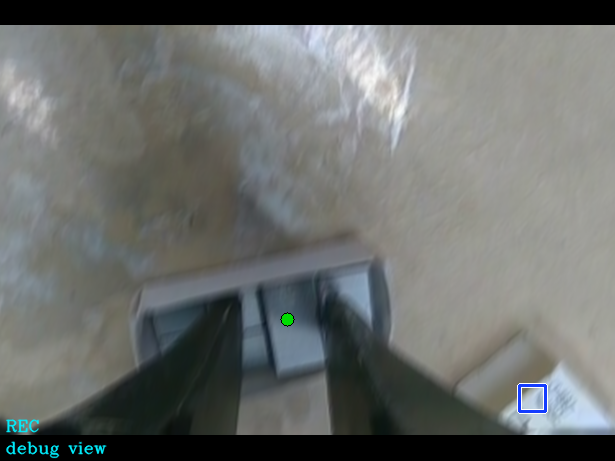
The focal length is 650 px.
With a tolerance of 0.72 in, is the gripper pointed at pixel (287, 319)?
Yep.
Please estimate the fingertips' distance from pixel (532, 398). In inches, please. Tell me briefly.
approx 2.9 in
